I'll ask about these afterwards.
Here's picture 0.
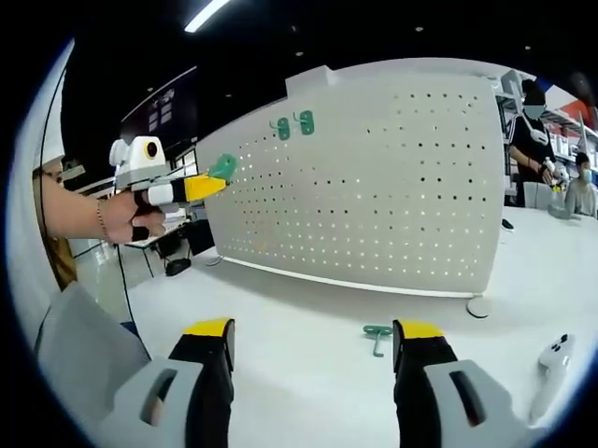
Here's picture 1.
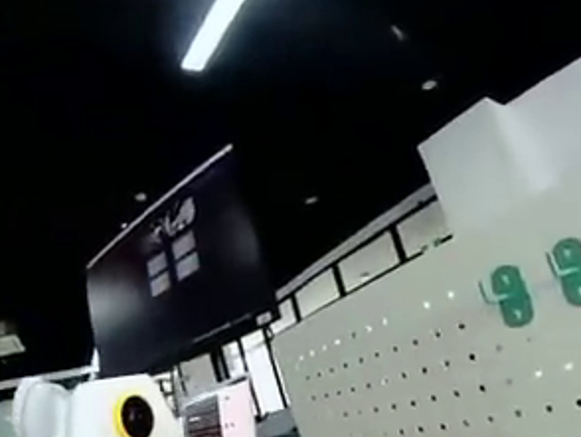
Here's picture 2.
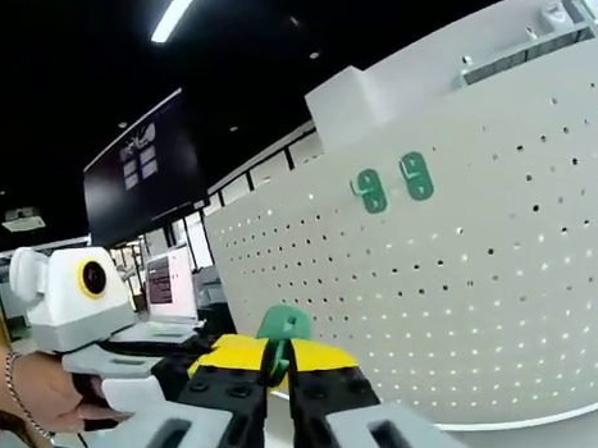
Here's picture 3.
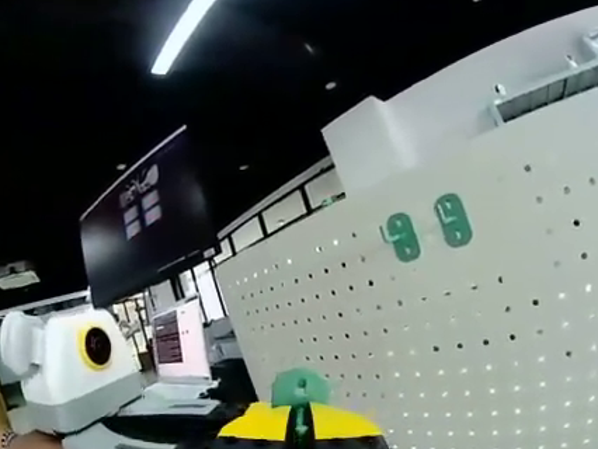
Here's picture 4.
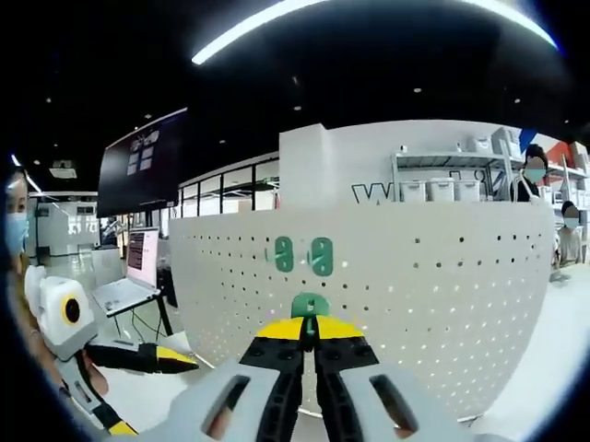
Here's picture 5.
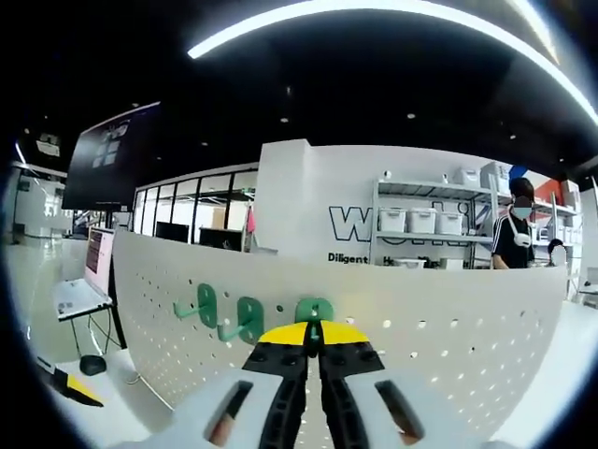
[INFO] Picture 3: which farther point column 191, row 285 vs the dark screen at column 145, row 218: Point column 191, row 285
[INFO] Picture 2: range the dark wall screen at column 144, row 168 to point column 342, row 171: 65.4 centimetres
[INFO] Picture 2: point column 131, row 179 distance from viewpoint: 71.4 centimetres
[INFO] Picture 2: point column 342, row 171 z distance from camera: 28.7 centimetres
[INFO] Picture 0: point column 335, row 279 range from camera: 39.1 centimetres
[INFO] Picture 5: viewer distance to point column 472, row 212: 204.7 centimetres
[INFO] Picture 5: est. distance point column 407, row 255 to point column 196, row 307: 253.0 centimetres
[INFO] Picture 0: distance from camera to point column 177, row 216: 75.1 centimetres
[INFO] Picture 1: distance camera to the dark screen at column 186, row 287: 80.6 centimetres
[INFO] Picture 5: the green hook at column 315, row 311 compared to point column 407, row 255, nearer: The green hook at column 315, row 311
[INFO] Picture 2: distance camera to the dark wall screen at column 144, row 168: 69.2 centimetres
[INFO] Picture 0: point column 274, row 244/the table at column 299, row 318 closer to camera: The table at column 299, row 318
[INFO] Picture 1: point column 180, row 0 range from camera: 188.3 centimetres
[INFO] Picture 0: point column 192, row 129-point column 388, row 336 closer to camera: Point column 388, row 336
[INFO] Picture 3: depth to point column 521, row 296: 18.6 centimetres
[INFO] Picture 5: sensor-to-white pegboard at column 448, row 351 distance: 9.8 centimetres
